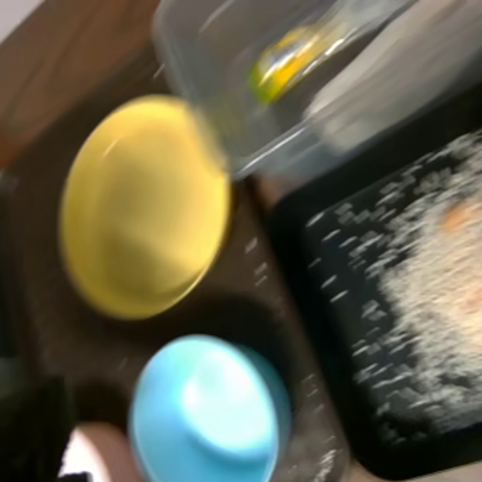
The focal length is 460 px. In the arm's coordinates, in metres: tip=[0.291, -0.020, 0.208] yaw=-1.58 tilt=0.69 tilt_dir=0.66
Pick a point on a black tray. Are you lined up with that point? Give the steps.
Black tray: pixel (429, 453)
Spot straight below the gripper: (440, 333)
Gap right in the picture ≈ -0.008 m
Gap up in the picture ≈ -0.075 m
Picture right, in the arm's axes = (cos(yaw), sin(yaw)) = (cos(-1.58), sin(-1.58)) = (-0.009, -1.000)
Picture up, in the arm's axes = (-sin(yaw), cos(yaw)) = (1.000, -0.009)
Move = gap right · picture right + gap up · picture up = -0.008 · (-0.009, -1.000) + (-0.075) · (1.000, -0.009) = (-0.075, 0.009) m
New position = tip + move = (0.291, -0.020) + (-0.075, 0.009) = (0.216, -0.011) m
Distance to move = √((-0.075)² + 0.009²) = 0.076 m
Lined up (within 0.02 m)? 0.076 ≥ 0.02, so no
